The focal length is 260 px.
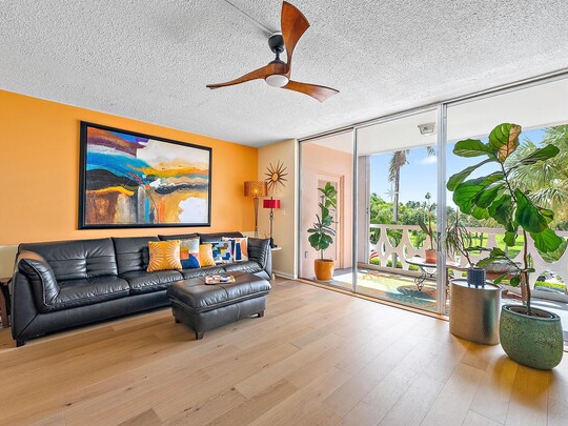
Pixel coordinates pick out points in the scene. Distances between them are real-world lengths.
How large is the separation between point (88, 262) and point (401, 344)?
3.56 meters

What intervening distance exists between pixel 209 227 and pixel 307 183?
204 cm

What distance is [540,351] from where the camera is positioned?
2.19 m

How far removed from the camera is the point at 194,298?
96.6 inches

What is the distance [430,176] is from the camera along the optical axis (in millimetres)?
4740

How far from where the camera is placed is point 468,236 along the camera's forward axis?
358 cm

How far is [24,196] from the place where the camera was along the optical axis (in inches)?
115

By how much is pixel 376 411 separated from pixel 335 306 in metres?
1.83

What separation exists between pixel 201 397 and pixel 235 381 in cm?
26

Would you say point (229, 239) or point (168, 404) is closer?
point (168, 404)

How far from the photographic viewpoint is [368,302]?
12.1 ft

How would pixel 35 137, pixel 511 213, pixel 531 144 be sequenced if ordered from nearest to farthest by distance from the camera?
pixel 511 213
pixel 35 137
pixel 531 144

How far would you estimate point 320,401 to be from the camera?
67.5 inches

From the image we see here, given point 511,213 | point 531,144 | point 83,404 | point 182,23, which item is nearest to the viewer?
point 83,404

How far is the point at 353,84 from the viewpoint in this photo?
2.86 metres

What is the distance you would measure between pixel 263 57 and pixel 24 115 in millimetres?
2955

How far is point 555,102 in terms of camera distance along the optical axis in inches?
135

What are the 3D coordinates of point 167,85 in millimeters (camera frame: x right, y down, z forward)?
(-1265, -1376, 2771)

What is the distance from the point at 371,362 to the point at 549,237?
1.71 m

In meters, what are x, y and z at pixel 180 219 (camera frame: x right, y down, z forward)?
(-1.73, 0.11, 4.26)

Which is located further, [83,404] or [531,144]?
[531,144]

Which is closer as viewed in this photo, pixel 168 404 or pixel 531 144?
pixel 168 404

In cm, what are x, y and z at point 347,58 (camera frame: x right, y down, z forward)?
(55, -136, 236)
